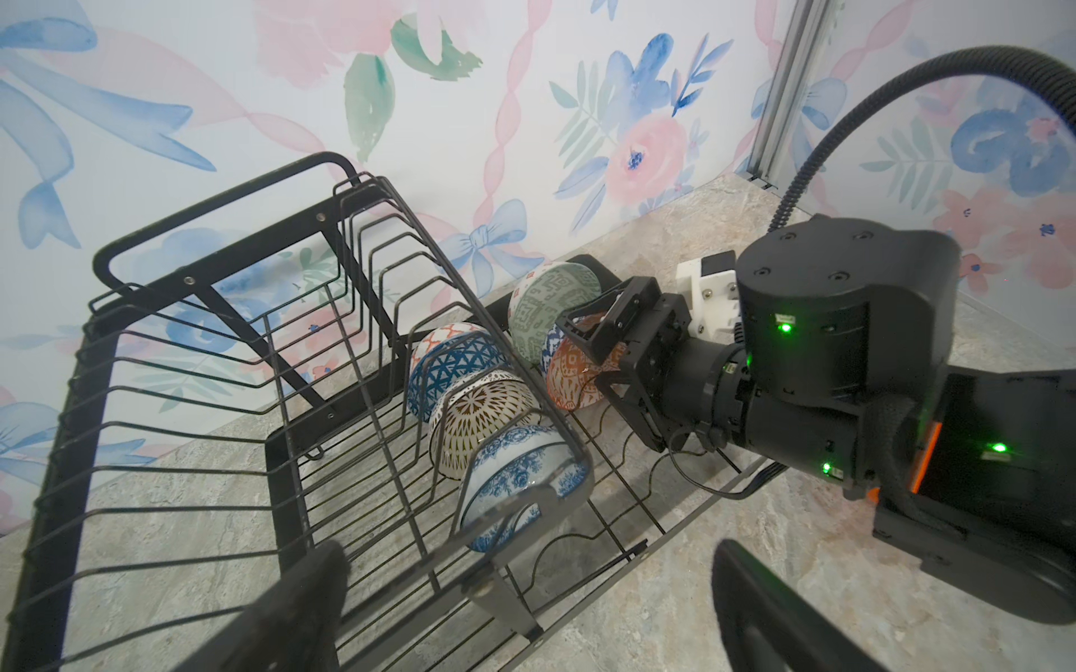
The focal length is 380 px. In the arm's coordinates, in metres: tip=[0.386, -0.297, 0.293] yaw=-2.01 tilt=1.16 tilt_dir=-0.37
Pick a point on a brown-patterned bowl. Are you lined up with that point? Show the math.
Brown-patterned bowl: at (483, 407)
Going straight down, the gripper lands at: (578, 644)
Gap right in the image ≈ -0.066 m
Gap up in the image ≈ 0.158 m
Image right, in the arm's axes = (cos(yaw), sin(yaw)) = (cos(-2.01), sin(-2.01)) = (-0.425, -0.905)
Image up, in the arm's axes = (-sin(yaw), cos(yaw)) = (0.905, -0.425)
Move = gap right × image right + gap up × image up = -0.066 × (-0.425, -0.905) + 0.158 × (0.905, -0.425) = (0.171, -0.007) m
Target = tip + move = (0.386, -0.297) + (0.171, -0.007) = (0.557, -0.304) m
Distance to move = √(0.171² + (-0.007)²) = 0.171 m
Lined up (within 0.02 m)? 0.171 ≥ 0.02, so no
